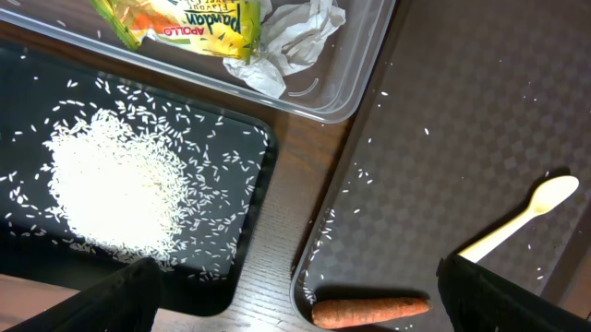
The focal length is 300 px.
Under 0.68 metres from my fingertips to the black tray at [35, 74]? Yes
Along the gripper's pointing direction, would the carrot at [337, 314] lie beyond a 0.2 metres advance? No
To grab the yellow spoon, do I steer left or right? Right
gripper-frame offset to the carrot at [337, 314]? 0.042 metres right, 0.206 metres down, 0.143 metres forward
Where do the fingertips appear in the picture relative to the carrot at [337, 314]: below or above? Above
